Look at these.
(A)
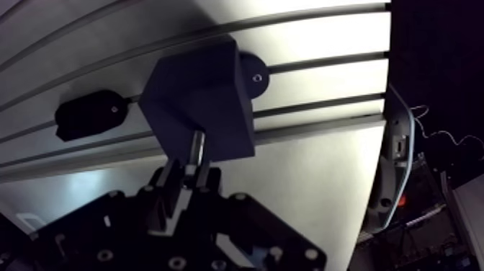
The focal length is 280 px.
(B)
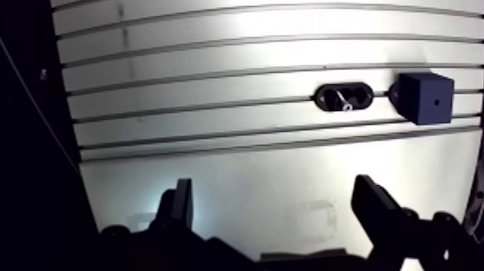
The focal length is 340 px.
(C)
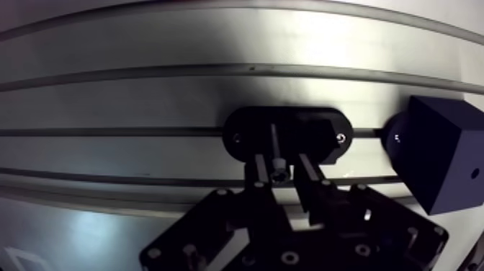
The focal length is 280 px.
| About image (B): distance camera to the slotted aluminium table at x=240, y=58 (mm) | 512 |
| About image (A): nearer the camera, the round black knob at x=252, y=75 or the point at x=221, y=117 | point at x=221, y=117 |
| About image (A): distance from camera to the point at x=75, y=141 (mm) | 320 |
